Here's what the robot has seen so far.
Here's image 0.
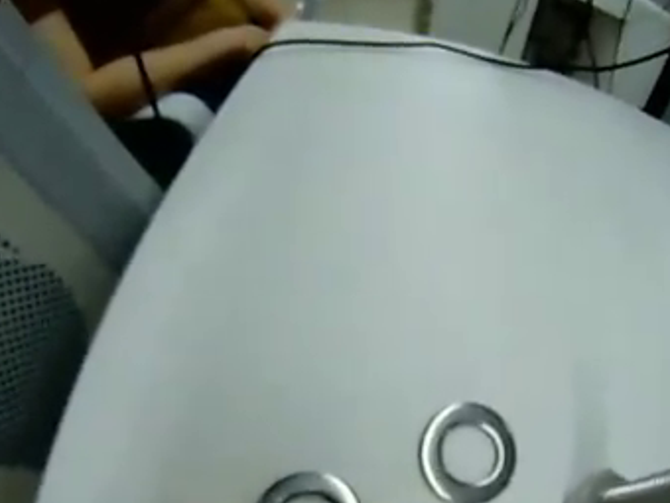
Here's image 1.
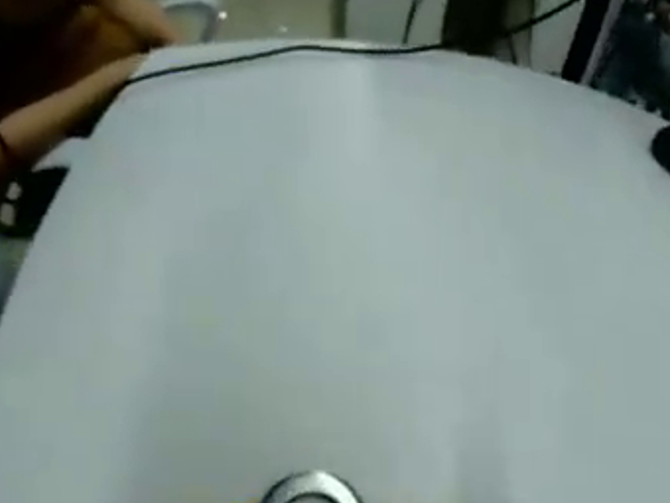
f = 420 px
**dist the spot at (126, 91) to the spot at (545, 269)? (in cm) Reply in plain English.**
Around 28.8 cm.

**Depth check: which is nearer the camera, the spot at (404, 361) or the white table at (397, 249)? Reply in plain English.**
The spot at (404, 361), I think.

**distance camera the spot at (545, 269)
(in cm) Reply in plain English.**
Estimated at 18.0 cm.

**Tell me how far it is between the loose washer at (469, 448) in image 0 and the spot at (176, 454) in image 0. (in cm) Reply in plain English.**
Just about 10.0 cm.

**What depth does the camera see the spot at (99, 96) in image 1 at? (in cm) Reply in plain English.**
Approximately 45.7 cm.

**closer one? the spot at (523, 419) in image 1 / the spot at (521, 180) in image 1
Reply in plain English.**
Pretty sure it's the spot at (523, 419) in image 1.

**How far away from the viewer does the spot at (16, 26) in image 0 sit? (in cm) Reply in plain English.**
I'd estimate 11.6 cm.

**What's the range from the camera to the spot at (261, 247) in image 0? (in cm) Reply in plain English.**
The depth is 17.4 cm.

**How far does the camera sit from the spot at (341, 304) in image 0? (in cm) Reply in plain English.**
15.9 cm from the camera.

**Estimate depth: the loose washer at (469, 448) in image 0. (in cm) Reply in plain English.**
That's 12.6 cm.

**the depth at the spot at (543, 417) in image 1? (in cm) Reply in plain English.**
Around 13.5 cm.

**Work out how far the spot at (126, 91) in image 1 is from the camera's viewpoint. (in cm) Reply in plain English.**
Around 26.5 cm.

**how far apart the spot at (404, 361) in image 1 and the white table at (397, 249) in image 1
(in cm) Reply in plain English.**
About 5.2 cm, straight-line.

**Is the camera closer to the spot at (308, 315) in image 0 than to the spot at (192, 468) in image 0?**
No.

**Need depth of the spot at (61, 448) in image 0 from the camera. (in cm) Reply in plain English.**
11.5 cm or so.

